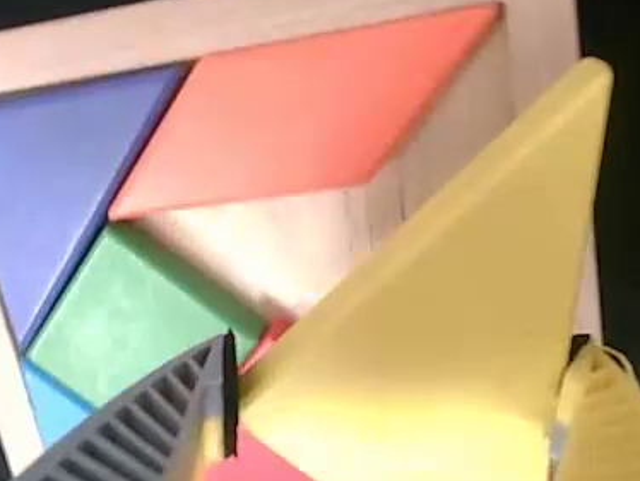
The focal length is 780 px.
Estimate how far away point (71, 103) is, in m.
0.142
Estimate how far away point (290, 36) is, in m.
0.131
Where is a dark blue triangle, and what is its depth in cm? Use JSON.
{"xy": [45, 168], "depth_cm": 14.7}
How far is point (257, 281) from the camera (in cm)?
15.2
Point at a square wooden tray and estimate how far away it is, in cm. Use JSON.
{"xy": [216, 12], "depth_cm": 13.2}
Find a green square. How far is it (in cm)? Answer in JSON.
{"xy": [120, 338], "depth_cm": 15.4}
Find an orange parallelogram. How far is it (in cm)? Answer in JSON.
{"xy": [308, 105], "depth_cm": 13.3}
